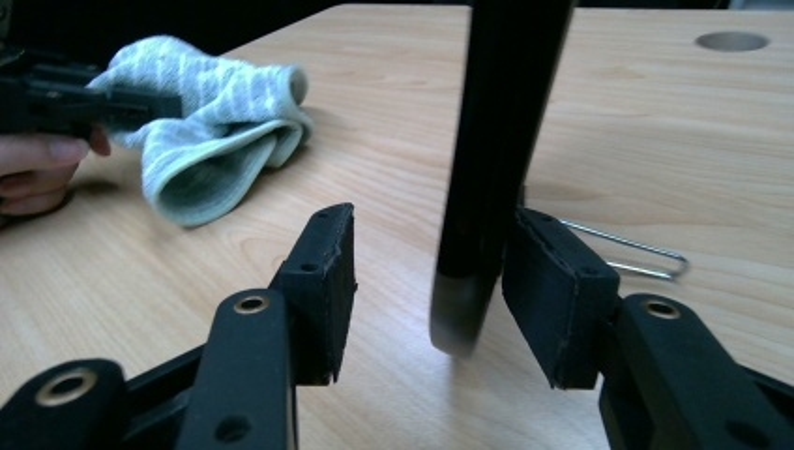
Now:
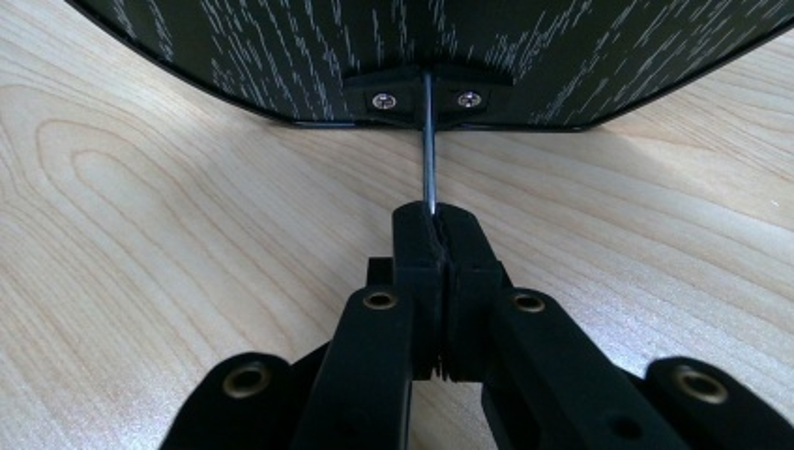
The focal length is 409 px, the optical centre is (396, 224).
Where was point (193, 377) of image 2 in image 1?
[413, 401]
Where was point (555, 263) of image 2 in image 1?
hidden
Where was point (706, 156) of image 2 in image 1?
[739, 231]
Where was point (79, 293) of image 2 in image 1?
hidden
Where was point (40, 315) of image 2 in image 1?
hidden
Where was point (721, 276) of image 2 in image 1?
[776, 309]
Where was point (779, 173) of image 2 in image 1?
out of view
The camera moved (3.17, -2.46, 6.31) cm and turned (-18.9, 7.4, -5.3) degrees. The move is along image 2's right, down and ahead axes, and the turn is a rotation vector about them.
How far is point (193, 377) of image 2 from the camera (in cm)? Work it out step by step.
Match in image 1: (413, 401)
Lens distortion: small
With the camera's turn undone = (413, 401) rotated by (18.9, -7.4, 5.3) degrees = (351, 255)
Disparity in x = 351 − 193 = 158 px
Pixels from centre = 351 − 396 = -45 px
Depth = (focal length × move right − pixels from centre × move ahead) / disparity = (409 × 3.17 − (-45) × 6.31) / 158 = (1296.53 − (-283.95)) / 158 = 1580.48 / 158 = 10.0 cm
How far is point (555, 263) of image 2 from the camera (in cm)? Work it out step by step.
Match in image 1: hidden, so can't triangulate
Depth ≈ 11.4 cm
